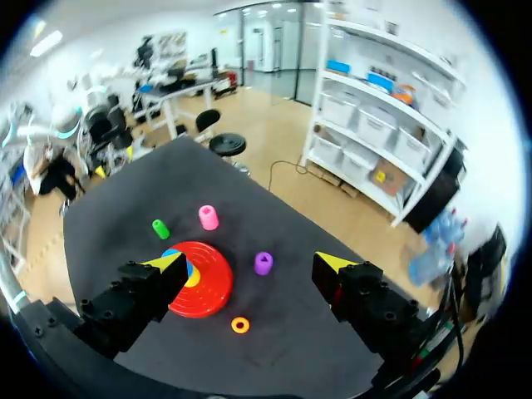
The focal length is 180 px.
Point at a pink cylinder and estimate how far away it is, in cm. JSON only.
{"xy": [208, 212], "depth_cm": 40.1}
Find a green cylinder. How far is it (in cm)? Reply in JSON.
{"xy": [161, 230], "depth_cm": 36.6}
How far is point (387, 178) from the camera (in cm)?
121.5
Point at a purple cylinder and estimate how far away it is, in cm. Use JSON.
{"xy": [263, 259], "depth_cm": 33.1}
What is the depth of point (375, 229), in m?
1.25
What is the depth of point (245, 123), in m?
2.35
